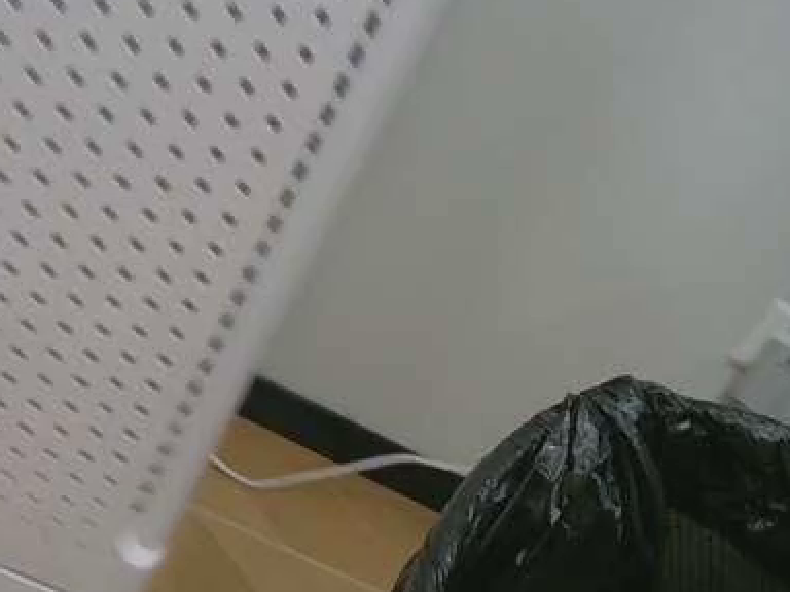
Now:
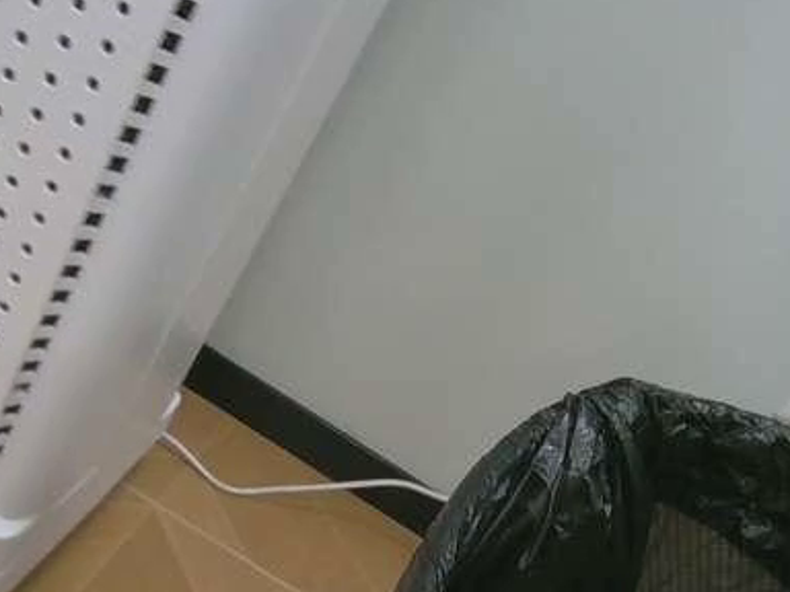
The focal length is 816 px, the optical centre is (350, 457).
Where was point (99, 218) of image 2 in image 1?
[246, 271]
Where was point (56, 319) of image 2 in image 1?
[202, 364]
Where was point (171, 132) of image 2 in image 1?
[316, 190]
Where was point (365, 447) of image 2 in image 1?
[365, 429]
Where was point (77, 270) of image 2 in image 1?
[223, 318]
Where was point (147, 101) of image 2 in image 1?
[294, 165]
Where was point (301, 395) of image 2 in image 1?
[299, 387]
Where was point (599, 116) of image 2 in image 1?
[563, 102]
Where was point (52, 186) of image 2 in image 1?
[207, 246]
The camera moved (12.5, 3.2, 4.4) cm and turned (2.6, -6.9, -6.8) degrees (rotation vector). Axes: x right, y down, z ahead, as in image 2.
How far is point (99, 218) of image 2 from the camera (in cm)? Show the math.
Same point in image 1: (246, 271)
Lens distortion: small
With the camera's turn undone = (246, 271) rotated by (-2.6, 6.9, 6.8) degrees = (365, 306)
Disparity in x = 365 - 99 = 266 px
Pixels from centre = 365 - 350 = 15 px
Depth = (focal length * move right - pixels from centre * move ahead) / disparity = (816 * 12.5 - 15 * 4.4) / 266 = (10200 - 66) / 266 = 10134 / 266 = 38.1 cm
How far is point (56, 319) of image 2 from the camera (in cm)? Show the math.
Same point in image 1: (202, 364)
Lens distortion: small
With the camera's turn undone = (202, 364) rotated by (-2.6, 6.9, 6.8) degrees = (312, 392)
Disparity in x = 312 - 56 = 256 px
Pixels from centre = 312 - 350 = -38 px
Depth = (focal length * move right - pixels from centre * move ahead) / disparity = (816 * 12.5 - (-38) * 4.4) / 256 = (10200 - (-167.2)) / 256 = 10367.2 / 256 = 40.5 cm
